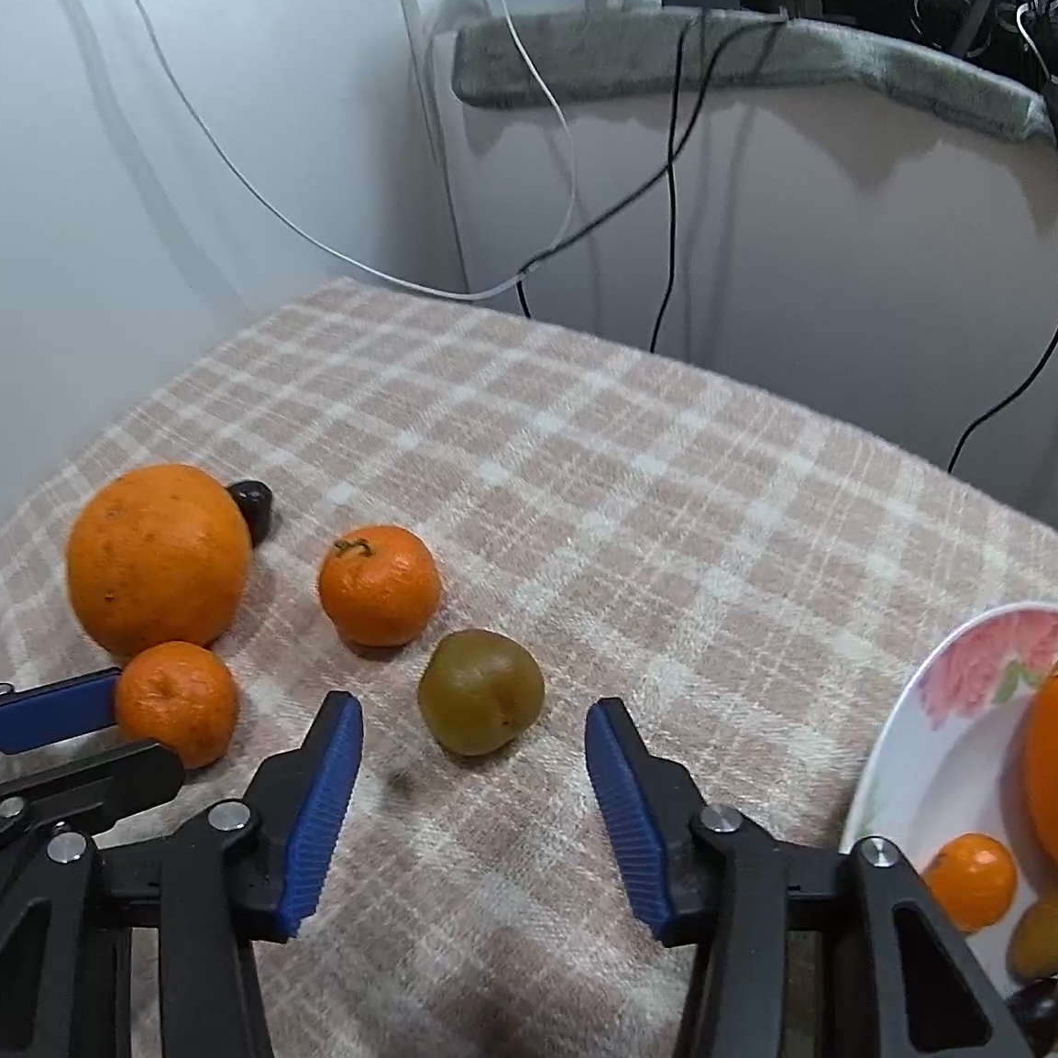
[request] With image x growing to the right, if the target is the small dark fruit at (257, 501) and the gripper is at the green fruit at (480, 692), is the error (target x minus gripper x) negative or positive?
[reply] negative
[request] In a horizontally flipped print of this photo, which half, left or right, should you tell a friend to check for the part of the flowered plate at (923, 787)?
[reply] left
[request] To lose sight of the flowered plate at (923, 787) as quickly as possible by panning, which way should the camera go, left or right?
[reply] left
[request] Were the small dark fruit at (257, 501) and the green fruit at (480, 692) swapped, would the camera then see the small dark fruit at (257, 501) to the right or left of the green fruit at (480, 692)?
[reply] right
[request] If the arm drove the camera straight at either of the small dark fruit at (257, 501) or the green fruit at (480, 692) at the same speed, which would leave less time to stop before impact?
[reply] the green fruit
